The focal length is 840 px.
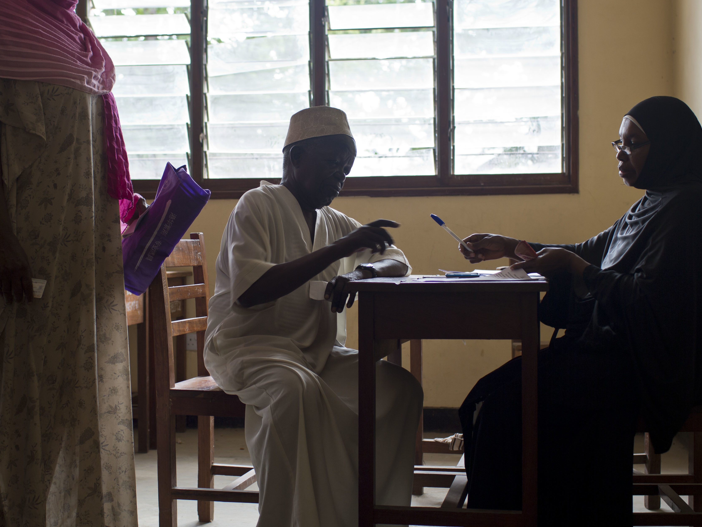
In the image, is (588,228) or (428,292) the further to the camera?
(588,228)

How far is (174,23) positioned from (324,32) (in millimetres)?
845

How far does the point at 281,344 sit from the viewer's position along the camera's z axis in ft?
8.06

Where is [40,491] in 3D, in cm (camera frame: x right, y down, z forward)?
(-79, 57, 209)

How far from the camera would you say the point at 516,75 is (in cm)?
435

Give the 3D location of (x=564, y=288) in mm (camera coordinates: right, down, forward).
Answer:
(672, 78, 2660)

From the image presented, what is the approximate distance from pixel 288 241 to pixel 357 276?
0.94 feet

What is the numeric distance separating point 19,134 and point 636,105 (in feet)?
7.23

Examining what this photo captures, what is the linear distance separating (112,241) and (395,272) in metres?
0.85

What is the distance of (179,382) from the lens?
2.80m

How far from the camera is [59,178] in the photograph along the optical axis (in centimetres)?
215

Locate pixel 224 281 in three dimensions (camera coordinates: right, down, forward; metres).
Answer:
(-0.39, 0.05, 2.53)

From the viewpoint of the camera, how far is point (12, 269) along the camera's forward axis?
200 centimetres

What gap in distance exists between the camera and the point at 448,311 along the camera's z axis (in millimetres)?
2211

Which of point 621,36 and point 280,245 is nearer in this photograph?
point 280,245

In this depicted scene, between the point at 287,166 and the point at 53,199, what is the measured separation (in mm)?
779

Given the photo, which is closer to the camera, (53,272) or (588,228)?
(53,272)

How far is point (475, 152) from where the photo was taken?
439 cm

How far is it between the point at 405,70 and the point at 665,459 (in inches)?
90.1

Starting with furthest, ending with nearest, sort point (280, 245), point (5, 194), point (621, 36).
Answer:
point (621, 36) > point (280, 245) > point (5, 194)

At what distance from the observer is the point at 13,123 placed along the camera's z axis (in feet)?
6.76

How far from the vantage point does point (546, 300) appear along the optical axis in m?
2.70

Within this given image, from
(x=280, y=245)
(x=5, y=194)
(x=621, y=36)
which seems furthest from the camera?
(x=621, y=36)
